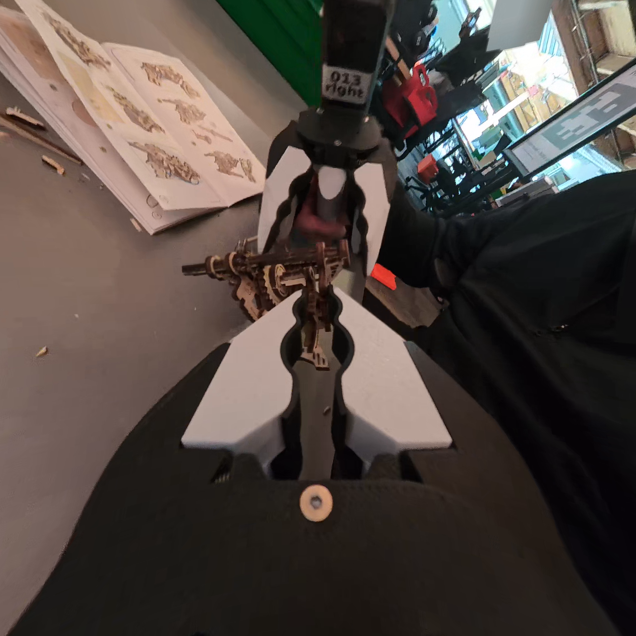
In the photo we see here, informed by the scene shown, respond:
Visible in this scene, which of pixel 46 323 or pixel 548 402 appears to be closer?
pixel 46 323

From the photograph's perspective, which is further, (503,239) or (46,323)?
(503,239)

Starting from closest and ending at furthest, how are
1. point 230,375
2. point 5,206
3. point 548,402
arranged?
point 230,375
point 5,206
point 548,402

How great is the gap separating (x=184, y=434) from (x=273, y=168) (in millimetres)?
207

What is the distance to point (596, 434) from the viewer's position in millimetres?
197

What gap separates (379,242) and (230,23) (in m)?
0.496

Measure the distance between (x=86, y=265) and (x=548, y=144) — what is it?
0.996 m

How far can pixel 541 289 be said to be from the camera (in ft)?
0.979

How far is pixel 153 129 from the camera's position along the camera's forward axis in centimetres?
22.3

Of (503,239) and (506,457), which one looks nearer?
(506,457)

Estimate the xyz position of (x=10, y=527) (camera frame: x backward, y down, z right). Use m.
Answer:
(-0.111, 0.087, -0.129)

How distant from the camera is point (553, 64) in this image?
456.9 cm

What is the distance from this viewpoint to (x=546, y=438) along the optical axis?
0.215m

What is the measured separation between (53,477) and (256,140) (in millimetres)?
379

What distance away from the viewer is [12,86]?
0.570ft

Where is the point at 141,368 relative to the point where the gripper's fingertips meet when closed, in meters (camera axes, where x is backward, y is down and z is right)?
(-0.013, 0.047, -0.109)

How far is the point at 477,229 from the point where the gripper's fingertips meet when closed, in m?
0.391

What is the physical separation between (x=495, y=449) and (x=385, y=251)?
1.344 ft

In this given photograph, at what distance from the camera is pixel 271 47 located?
44.4cm

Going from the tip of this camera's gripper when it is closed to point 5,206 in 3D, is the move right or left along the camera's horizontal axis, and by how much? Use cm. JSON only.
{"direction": "left", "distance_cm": 17.4}

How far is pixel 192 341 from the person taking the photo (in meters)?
0.192

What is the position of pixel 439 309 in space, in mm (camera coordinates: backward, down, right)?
(-2781, -91, 1262)

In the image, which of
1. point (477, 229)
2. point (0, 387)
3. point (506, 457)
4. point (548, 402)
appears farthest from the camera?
point (477, 229)

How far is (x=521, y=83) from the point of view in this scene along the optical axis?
4.630 metres

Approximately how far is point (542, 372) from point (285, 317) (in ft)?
0.816

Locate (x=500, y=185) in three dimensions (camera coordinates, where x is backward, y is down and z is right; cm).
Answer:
(-77.2, -38.2, 52.7)

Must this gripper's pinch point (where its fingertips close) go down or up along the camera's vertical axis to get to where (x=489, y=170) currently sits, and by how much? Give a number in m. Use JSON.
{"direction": "up", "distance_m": 1.431}
